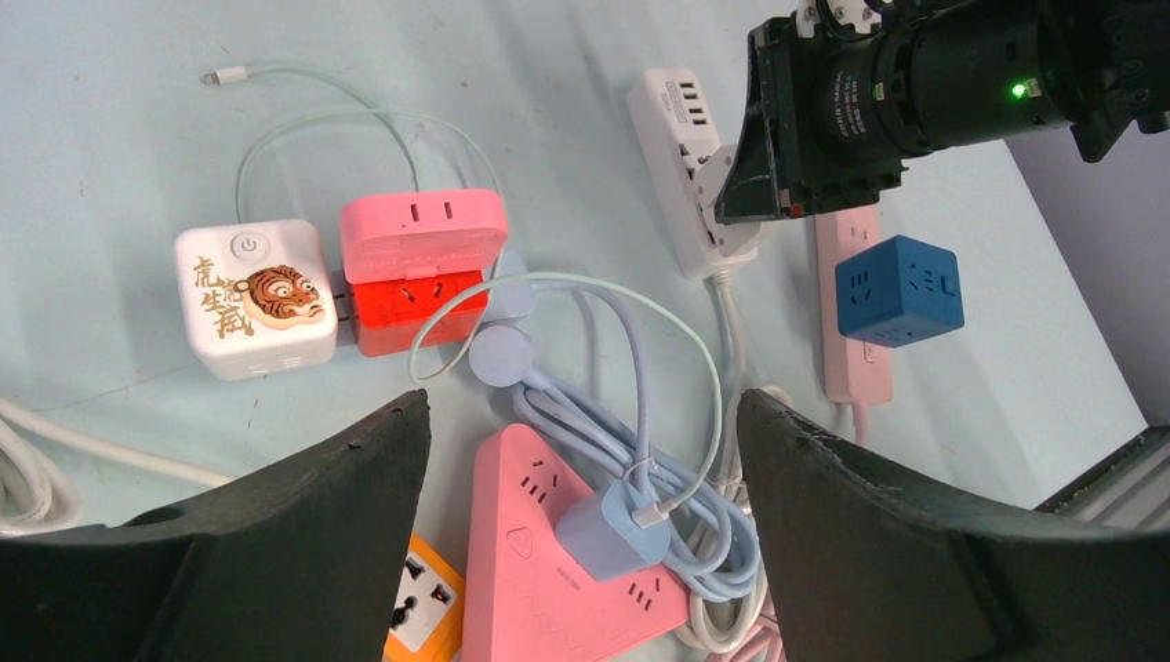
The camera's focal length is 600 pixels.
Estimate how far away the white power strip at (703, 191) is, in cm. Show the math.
True span ≈ 16.1 cm
Opposite edges: (657, 69), (733, 268)
Span in pixels = sqrt((733 - 657)^2 + (268 - 69)^2) = 213 px
Depth = focal length * true span / span in pixels = 600 * 16.1 / 213 = 45.4 cm
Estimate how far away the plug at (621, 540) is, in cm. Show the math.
True span ≈ 4.4 cm
Opposite edges: (585, 500), (646, 567)
Span in pixels = sqrt((646 - 585)^2 + (567 - 500)^2) = 91 px
Depth = focal length * true span / span in pixels = 600 * 4.4 / 91 = 29.0 cm
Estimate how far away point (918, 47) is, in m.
0.24
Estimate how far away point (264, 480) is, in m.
0.09
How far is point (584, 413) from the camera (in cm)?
35.0
